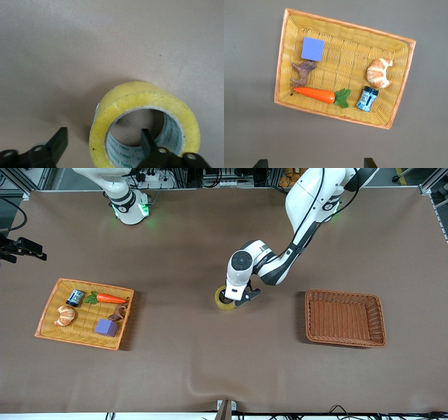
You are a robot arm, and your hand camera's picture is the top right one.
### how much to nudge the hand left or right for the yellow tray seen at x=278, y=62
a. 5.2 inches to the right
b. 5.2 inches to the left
b. 5.2 inches to the left

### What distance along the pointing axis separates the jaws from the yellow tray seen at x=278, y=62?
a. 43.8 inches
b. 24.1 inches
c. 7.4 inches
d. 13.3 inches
d. 13.3 inches

